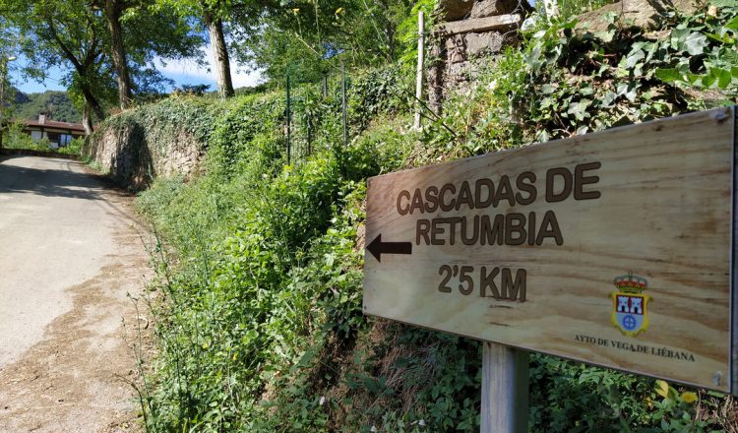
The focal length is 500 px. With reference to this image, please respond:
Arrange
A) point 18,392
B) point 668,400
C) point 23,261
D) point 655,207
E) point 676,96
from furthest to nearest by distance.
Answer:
1. point 23,261
2. point 18,392
3. point 676,96
4. point 668,400
5. point 655,207

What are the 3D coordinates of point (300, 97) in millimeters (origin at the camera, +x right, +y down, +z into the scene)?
(-1192, -2066, 8742)

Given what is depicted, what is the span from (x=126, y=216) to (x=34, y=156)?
76.1ft

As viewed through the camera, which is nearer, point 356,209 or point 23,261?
point 356,209

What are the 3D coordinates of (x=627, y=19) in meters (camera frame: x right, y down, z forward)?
(1.97, -1.51, 3.83)

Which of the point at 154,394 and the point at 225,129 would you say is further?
the point at 225,129

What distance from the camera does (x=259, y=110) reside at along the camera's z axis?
10922 millimetres

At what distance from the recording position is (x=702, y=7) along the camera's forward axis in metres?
3.45

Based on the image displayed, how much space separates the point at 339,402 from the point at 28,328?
166 inches

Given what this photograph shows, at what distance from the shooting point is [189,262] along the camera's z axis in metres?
6.50

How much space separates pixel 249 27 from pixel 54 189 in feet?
35.1

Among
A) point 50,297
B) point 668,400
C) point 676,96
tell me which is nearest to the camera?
point 668,400

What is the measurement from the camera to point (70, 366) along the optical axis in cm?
474

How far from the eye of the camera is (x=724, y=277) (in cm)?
91

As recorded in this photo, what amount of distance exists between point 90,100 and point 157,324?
33.5m

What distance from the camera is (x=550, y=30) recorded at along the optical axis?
3.91 metres

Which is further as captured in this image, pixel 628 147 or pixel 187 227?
pixel 187 227

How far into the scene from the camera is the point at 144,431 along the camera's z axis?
12.2 ft

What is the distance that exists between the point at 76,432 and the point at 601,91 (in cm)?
470

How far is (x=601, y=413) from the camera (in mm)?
1867

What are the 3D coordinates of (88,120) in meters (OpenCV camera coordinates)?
(-21.07, -7.19, 37.62)

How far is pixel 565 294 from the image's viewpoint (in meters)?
1.16

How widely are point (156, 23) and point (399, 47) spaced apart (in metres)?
26.5
